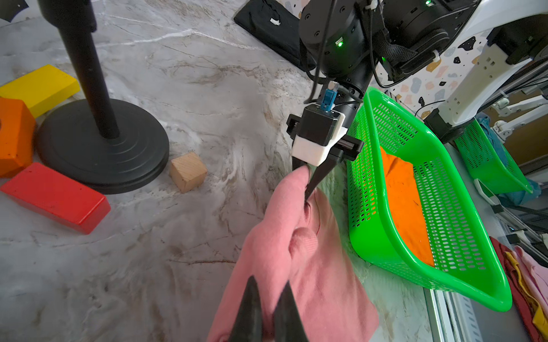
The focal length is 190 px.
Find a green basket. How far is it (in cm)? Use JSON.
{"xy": [467, 271], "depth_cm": 32.5}
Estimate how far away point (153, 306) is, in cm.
16.9
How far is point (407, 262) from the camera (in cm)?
21.5
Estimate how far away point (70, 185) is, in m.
0.158
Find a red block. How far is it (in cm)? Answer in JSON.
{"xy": [44, 195], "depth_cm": 14.8}
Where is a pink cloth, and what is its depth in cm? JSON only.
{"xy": [322, 285], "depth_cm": 24.6}
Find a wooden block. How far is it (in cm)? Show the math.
Pixel: (187, 169)
Edge pixels: (172, 179), (203, 164)
Size in pixels = sqrt((203 - 172)^2 + (179 - 164)^2) = 34 px
Actual size ≈ 3.8 cm
Depth = focal length * actual size / size in pixels = 190 * 3.8 / 34 = 21.2 cm
